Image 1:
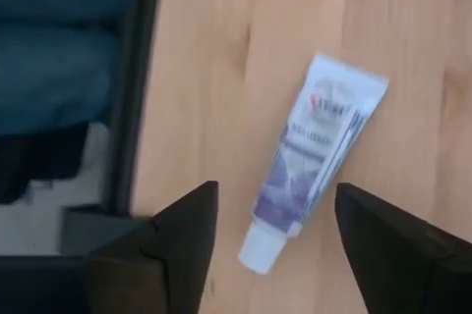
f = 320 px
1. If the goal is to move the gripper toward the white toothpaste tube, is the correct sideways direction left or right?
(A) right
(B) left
A
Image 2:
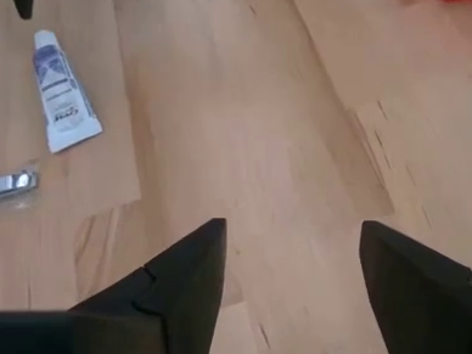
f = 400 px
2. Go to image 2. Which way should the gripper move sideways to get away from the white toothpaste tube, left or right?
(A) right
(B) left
A
